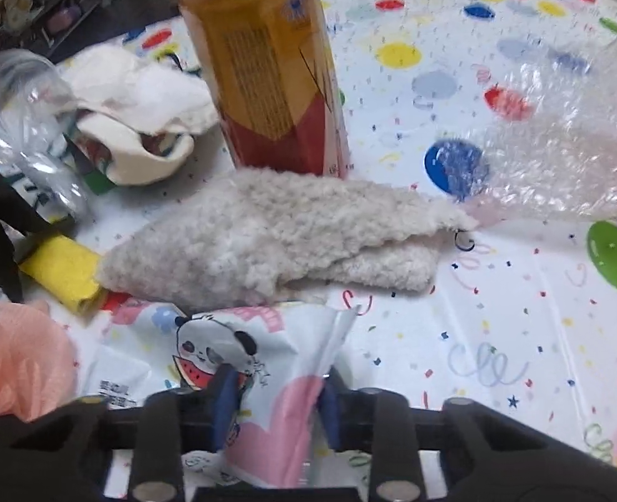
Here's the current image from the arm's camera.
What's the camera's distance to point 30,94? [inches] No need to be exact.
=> 11in
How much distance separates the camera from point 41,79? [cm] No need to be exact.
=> 27cm
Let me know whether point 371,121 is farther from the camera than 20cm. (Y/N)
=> Y
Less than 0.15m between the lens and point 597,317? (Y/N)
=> N
